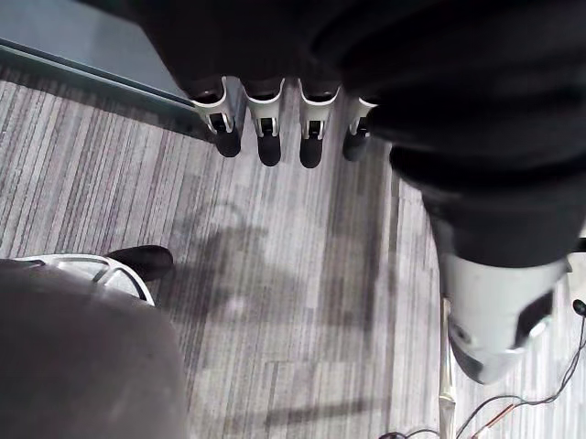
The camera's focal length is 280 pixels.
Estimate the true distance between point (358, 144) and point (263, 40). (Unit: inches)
around 3.8 in
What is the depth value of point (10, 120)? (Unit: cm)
around 48.5 cm
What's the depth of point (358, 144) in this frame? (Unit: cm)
around 15.4 cm
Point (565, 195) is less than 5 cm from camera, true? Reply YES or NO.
NO
